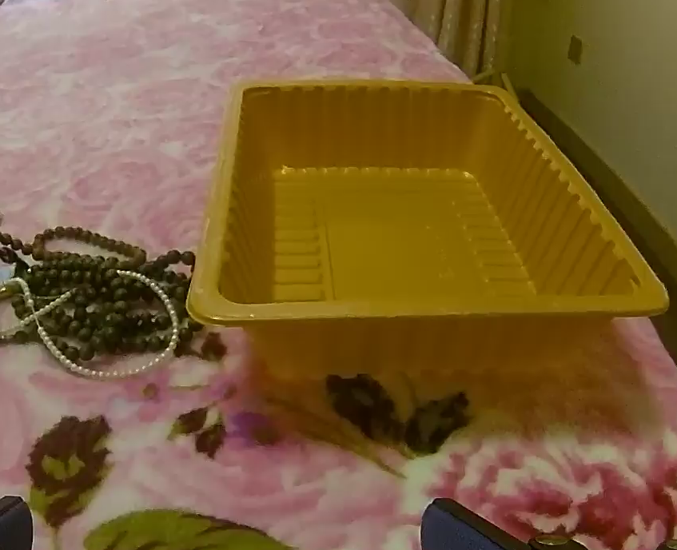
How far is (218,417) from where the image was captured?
0.261 meters

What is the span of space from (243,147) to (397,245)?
0.113 metres

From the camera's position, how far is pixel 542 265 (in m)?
0.342

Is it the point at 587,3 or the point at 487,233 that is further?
the point at 587,3

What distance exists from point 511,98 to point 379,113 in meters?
0.101

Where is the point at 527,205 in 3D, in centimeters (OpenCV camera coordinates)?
(12.1, -4.6, 36.8)

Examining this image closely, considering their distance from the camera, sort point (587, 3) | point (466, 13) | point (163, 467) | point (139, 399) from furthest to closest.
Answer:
1. point (466, 13)
2. point (587, 3)
3. point (139, 399)
4. point (163, 467)

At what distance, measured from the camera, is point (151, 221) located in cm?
39.6

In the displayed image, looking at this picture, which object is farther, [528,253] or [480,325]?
[528,253]

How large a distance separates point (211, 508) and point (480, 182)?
316 mm

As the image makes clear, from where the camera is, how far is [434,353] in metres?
0.274

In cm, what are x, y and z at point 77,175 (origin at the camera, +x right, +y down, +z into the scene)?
(-21.0, -8.7, 45.6)

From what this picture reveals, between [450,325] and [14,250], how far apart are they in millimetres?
288

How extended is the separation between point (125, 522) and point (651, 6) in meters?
1.733

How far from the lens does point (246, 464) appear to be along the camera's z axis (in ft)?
0.789

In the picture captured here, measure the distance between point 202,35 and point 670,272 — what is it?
4.132ft

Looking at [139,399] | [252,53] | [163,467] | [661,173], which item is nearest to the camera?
[163,467]

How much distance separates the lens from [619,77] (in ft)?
5.205

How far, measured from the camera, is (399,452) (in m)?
0.250

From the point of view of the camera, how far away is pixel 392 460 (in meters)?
0.246

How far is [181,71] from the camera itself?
2.264 feet

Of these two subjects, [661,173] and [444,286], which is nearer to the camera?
[444,286]

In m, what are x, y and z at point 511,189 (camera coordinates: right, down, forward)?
(0.118, -0.059, 0.395)
